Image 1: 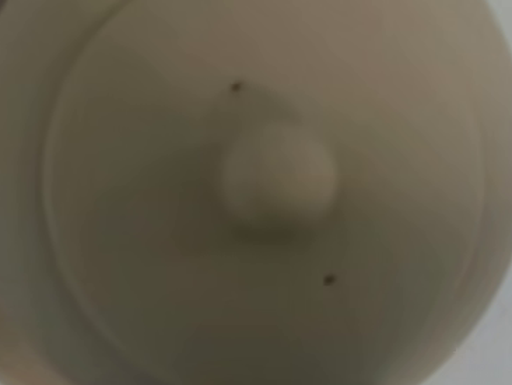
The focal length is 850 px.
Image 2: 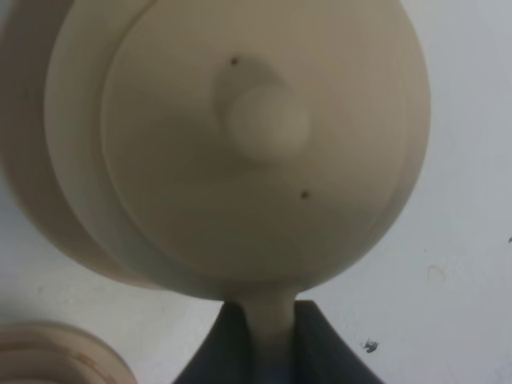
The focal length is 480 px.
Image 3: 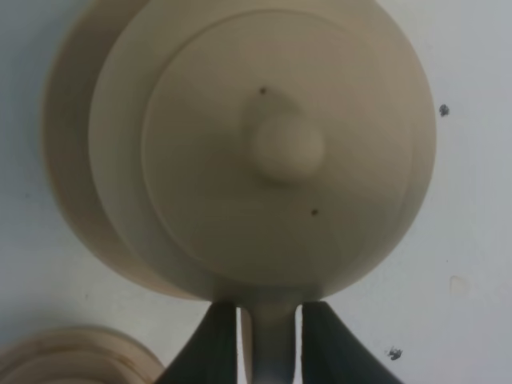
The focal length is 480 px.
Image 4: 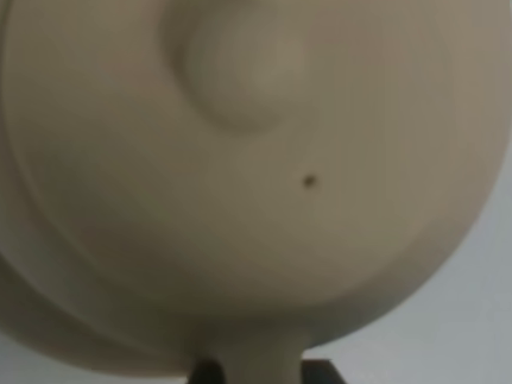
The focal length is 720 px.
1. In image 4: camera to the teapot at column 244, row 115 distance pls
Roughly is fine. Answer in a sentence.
The depth of the teapot at column 244, row 115 is 13 centimeters.
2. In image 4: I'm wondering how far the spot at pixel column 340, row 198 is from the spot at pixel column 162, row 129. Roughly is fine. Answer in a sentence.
The Euclidean distance from the spot at pixel column 162, row 129 to the spot at pixel column 340, row 198 measures 4 centimeters.
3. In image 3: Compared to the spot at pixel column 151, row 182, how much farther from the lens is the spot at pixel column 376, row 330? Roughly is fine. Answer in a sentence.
Relative to the spot at pixel column 151, row 182, the spot at pixel column 376, row 330 is further back by 8 centimeters.
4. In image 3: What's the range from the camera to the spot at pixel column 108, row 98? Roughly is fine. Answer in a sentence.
The camera is separated from the spot at pixel column 108, row 98 by 11 centimeters.
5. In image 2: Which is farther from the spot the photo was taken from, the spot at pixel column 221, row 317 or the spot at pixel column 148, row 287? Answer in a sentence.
As for the spot at pixel column 221, row 317 and the spot at pixel column 148, row 287, the farther away is the spot at pixel column 148, row 287.
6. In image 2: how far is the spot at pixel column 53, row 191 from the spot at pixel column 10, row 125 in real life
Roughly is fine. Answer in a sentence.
In the real scene, the spot at pixel column 10, row 125 and the spot at pixel column 53, row 191 are separated by 2 centimeters, point to point.
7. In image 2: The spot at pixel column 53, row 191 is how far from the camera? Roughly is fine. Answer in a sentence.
Seen from the camera, the spot at pixel column 53, row 191 lies at a depth of 15 centimeters.
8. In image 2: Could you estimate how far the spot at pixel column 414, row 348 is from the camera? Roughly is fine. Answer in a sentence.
The camera sees the spot at pixel column 414, row 348 at a depth of 19 centimeters.
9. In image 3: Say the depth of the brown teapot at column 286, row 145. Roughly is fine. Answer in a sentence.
In camera coordinates, the brown teapot at column 286, row 145 has a depth of 11 centimeters.
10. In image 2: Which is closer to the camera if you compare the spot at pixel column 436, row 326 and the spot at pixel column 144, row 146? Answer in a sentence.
Of the spot at pixel column 144, row 146 and the spot at pixel column 436, row 326, the one nearer the lens is the spot at pixel column 144, row 146.
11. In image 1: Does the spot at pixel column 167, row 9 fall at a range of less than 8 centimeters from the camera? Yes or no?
No.
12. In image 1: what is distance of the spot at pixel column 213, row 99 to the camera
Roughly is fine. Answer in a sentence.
In camera coordinates, the spot at pixel column 213, row 99 has a depth of 14 centimeters.
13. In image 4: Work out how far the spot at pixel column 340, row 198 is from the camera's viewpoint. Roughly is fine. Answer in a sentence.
The spot at pixel column 340, row 198 appears at a camera distance of 14 centimeters.
